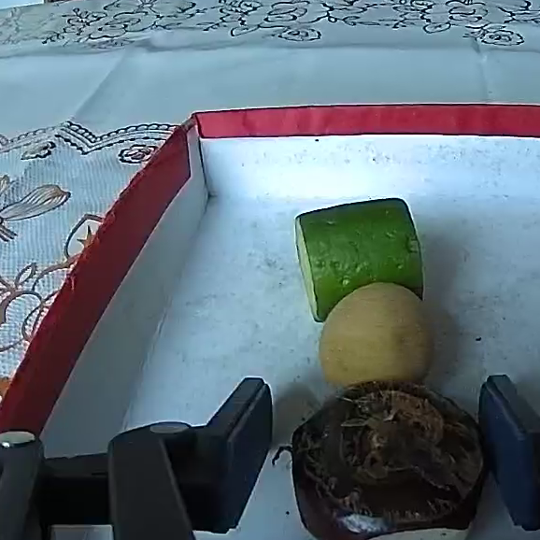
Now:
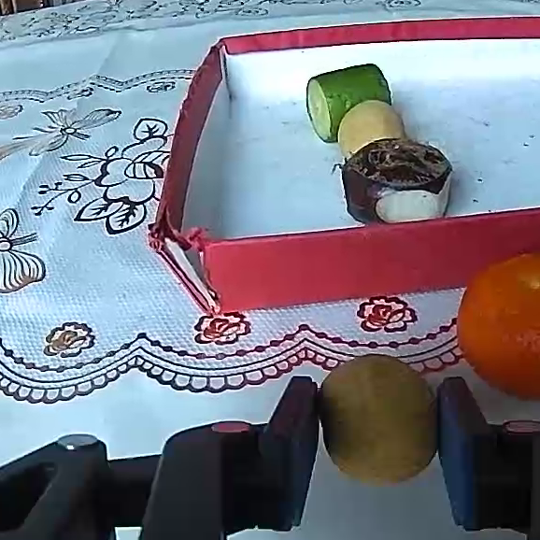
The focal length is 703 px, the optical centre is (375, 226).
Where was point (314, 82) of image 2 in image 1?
[303, 224]
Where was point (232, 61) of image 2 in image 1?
[209, 146]
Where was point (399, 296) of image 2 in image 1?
out of view
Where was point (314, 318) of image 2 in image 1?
out of view
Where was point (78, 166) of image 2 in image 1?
out of view
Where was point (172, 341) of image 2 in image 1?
out of view
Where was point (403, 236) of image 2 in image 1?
out of view
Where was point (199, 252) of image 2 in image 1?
out of view
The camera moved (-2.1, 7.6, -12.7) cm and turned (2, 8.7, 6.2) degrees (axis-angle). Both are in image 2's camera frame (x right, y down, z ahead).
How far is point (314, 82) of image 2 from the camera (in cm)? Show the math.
Match in image 1: (303, 224)
Lens distortion: small
Without the rotation = (303, 224) rotated by (-2, -8.7, -6.2) degrees = (194, 263)
Shift in y = 263 − 82 = 181 px
Pixels from centre = 263 − 226 = 37 px
Depth = (focal length × move down − pixels from centre × move ahead) / shift = (703 × 7.6 − 37 × (-12.7)) / 181 = (5342.8 − (-469.9)) / 181 = 5812.7 / 181 = 32.1 cm
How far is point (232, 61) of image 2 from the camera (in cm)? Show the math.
Match in image 1: (209, 146)
Lens distortion: too large to triangulate
Depth ≈ 35.8 cm
